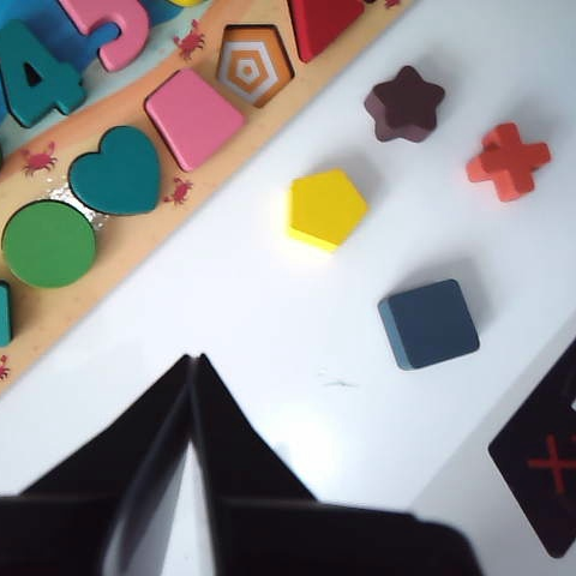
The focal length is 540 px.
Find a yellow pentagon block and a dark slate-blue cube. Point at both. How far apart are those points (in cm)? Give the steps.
Yellow pentagon block: pixel (328, 207), depth ≈ 25.4 cm
Dark slate-blue cube: pixel (426, 318), depth ≈ 24.9 cm
Difference in the image plane ≈ 6.8 cm
Depth difference = 25.4 − 24.9 = 0.5 cm
Distance = √(difference in the image plane² + depth difference²) = √(6.8² + 0.5²) = 6.8 cm
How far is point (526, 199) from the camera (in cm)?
27.9
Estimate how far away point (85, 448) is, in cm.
7.9
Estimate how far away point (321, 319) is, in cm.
25.5
